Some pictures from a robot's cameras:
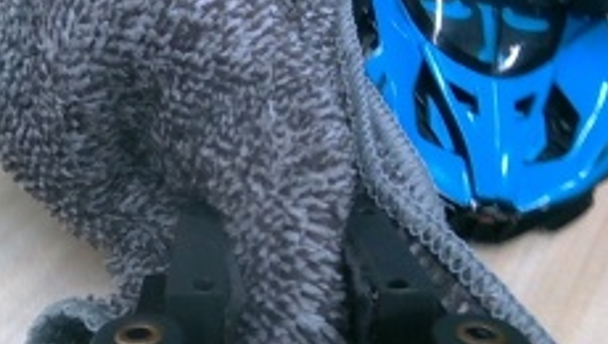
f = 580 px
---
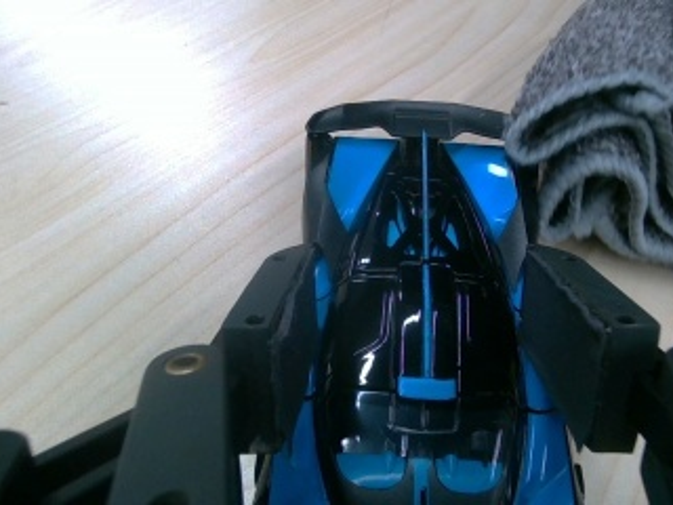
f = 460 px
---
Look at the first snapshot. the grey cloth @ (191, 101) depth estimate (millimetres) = 85
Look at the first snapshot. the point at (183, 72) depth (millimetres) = 85
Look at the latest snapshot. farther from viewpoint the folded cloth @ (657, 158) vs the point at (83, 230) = point at (83, 230)
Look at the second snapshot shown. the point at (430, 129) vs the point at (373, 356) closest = point at (373, 356)
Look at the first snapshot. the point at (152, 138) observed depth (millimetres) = 90
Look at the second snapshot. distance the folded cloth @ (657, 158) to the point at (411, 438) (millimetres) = 112
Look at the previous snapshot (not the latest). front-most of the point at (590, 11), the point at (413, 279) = point at (413, 279)
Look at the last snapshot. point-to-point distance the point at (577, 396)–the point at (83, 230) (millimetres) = 152
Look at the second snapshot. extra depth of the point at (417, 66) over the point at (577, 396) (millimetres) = 133
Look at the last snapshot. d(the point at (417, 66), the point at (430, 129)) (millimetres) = 94
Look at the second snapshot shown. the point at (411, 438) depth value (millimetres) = 81
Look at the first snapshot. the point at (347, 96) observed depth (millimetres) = 92
